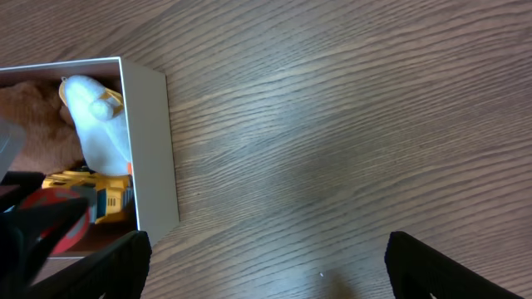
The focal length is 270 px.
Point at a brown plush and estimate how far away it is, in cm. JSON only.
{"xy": [32, 107], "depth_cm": 28.6}
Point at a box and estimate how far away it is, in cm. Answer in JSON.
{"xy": [137, 81], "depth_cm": 27.0}
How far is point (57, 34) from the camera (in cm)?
34.8
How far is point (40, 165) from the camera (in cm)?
29.1
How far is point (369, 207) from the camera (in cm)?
32.6
